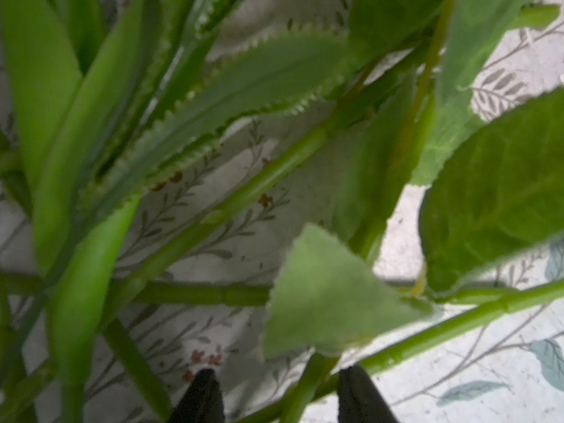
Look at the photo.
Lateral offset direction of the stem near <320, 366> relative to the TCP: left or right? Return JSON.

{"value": "right"}

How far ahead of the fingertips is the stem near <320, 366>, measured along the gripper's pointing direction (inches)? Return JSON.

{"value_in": 0.4}

